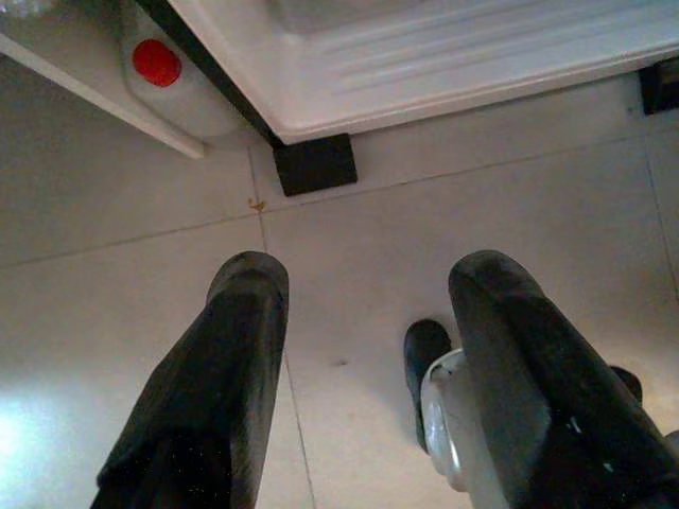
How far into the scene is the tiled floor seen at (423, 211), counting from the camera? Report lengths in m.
0.631 metres
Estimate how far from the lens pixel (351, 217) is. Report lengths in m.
0.641 metres
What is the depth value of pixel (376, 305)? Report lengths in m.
0.636 metres
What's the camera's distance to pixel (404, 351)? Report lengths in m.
0.615 metres
